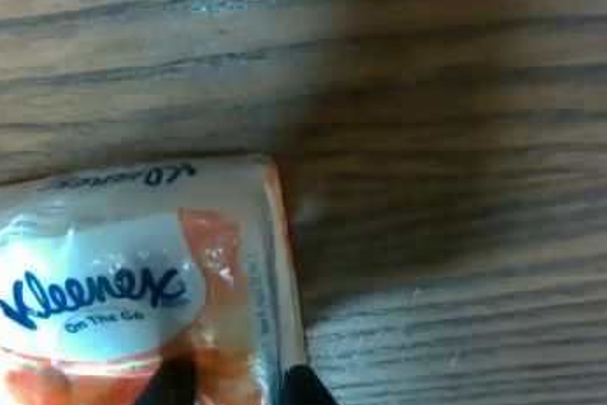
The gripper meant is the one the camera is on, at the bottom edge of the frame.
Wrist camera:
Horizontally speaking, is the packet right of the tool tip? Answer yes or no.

No

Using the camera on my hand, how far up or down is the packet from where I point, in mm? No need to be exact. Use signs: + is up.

26

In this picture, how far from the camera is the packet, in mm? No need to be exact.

80

